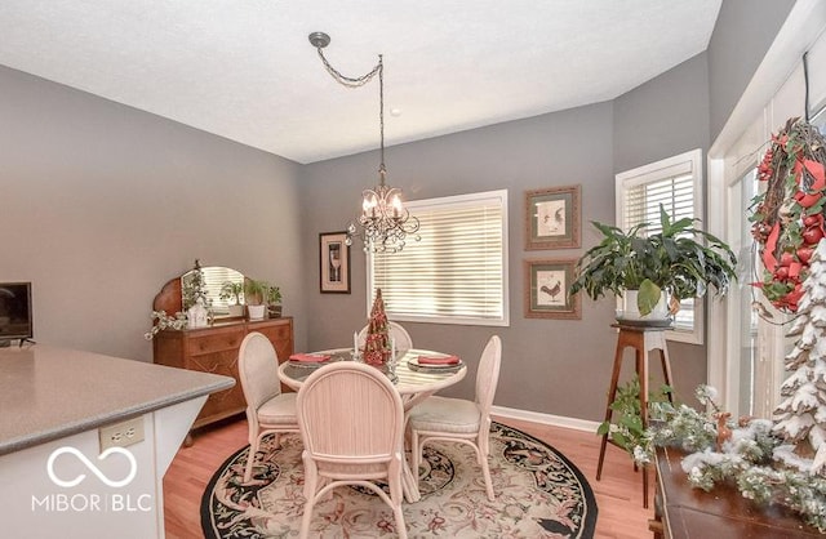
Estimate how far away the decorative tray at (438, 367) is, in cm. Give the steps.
Opposite edges: (407, 364), (463, 365)
Actual size: about 36.3 cm
Apparent size = sqrt((463 - 407)^2 + (365 - 364)^2) = 56 px
Focal length: about 400 px
Depth = focal length * actual size / apparent size = 400 * 36.3 / 56 = 259.3 cm
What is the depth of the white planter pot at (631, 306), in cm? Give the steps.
Opposite edges: (615, 312), (670, 314)
Actual size: about 34.2 cm
Apparent size = sqrt((670 - 615)^2 + (314 - 312)^2) = 55 px
Depth = focal length * actual size / apparent size = 400 * 34.2 / 55 = 248.7 cm
